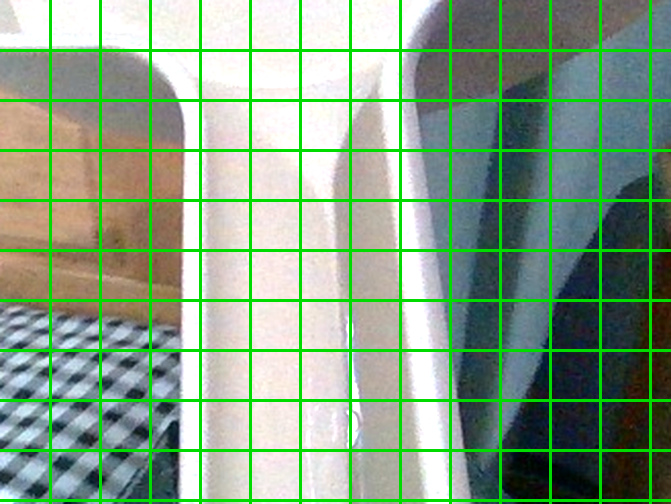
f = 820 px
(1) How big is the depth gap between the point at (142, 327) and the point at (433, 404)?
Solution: 50.2 centimetres
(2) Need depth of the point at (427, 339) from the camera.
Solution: 8.2 centimetres
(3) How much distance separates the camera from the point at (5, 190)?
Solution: 58.8 centimetres
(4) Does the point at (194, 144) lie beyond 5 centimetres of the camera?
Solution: yep
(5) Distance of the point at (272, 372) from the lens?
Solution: 9.7 centimetres
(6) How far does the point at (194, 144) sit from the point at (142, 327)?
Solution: 50.2 centimetres
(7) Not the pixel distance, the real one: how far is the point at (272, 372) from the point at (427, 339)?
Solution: 2.3 centimetres
